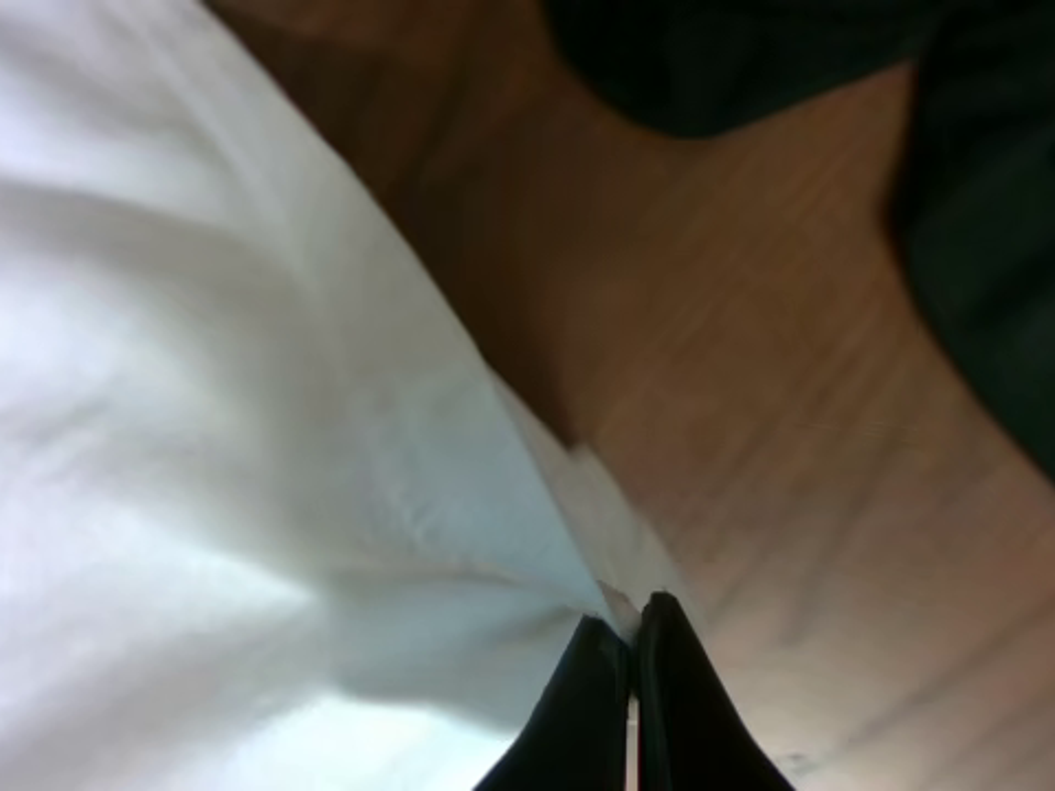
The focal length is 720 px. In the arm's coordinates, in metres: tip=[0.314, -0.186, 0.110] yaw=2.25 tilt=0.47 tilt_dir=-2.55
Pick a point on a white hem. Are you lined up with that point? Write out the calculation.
White hem: pixel (572, 528)
Spot straight below the gripper: (616, 522)
Error right in the picture ≈ -0.013 m
Error up in the picture ≈ -0.001 m
Picture right, in the arm's axes = (cos(yaw), sin(yaw)) = (cos(2.25), sin(2.25)) = (-0.628, 0.778)
Picture up, in the arm's axes = (-sin(yaw), cos(yaw)) = (-0.778, -0.628)
Move = error right × picture right + error up × picture up = -0.013 × (-0.628, 0.778) + (-0.001) × (-0.778, -0.628) = (0.009, -0.009) m
New position = tip + move = (0.314, -0.186) + (0.009, -0.009) = (0.323, -0.195) m
Length of the move = √(0.009² + (-0.009)²) = 0.013 m
Lined up (within 0.02 m)? 0.013 < 0.02, so yes
